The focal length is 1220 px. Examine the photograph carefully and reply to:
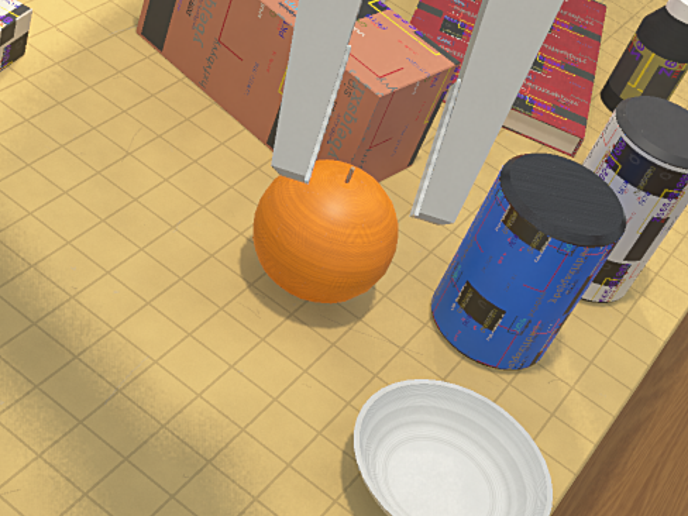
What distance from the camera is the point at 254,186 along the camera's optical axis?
2.517 feet

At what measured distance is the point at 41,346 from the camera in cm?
62.0

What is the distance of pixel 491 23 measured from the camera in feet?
0.839

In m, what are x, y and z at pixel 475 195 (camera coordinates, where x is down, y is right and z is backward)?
(-0.043, 0.089, -0.837)

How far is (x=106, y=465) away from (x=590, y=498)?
103.9 cm

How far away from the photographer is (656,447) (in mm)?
1618

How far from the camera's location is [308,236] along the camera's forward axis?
658 mm

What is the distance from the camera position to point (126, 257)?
0.686m

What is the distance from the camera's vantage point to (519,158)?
26.87 inches

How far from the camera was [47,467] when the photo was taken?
22.41 inches

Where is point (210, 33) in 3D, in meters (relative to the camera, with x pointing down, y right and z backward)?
(-0.147, -0.087, -0.796)

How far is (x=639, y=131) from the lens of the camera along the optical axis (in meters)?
0.720

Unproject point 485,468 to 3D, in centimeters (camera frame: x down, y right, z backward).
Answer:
(11.1, 7.5, -65.4)
